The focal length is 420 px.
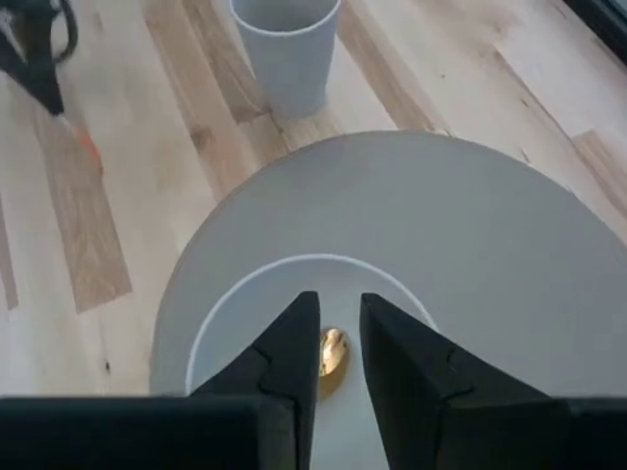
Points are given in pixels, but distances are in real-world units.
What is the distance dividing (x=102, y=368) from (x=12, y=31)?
0.854ft

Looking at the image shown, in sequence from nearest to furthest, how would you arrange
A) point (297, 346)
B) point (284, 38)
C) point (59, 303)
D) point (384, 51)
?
point (297, 346) → point (284, 38) → point (59, 303) → point (384, 51)

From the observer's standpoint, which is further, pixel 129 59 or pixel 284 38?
pixel 129 59

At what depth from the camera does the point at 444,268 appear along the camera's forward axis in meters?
0.33

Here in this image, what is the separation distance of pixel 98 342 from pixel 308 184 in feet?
0.68

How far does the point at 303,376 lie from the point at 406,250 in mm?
280

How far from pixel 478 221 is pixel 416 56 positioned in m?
0.18

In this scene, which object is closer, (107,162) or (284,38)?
(284,38)

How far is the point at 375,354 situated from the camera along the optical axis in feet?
0.29

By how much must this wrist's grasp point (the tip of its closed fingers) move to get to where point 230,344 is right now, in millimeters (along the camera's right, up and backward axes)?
(-61, -51, -161)

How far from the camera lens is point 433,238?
33.8 centimetres

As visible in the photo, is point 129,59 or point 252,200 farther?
point 129,59

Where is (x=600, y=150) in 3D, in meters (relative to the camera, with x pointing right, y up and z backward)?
(0.244, 0.072, -0.365)

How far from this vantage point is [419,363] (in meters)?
0.07

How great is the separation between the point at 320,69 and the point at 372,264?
16.2 centimetres

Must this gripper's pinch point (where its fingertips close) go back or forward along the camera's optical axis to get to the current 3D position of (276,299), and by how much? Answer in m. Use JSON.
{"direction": "forward", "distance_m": 0.172}

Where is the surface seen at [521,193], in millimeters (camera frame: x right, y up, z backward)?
(170, 34, -350)

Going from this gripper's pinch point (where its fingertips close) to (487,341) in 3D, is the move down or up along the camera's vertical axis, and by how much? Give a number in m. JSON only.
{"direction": "down", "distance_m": 0.057}

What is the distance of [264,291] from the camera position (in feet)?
0.89

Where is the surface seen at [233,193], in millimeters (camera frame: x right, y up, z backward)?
(-69, 35, -362)

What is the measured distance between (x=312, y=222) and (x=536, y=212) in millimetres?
179

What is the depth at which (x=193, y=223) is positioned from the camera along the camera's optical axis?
354 mm

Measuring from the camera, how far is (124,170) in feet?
1.24

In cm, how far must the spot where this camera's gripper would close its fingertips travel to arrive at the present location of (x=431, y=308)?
22.4

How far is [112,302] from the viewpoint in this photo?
32.9 cm

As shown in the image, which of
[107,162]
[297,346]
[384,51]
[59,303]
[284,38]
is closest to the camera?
[297,346]

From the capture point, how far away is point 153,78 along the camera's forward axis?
0.42 metres
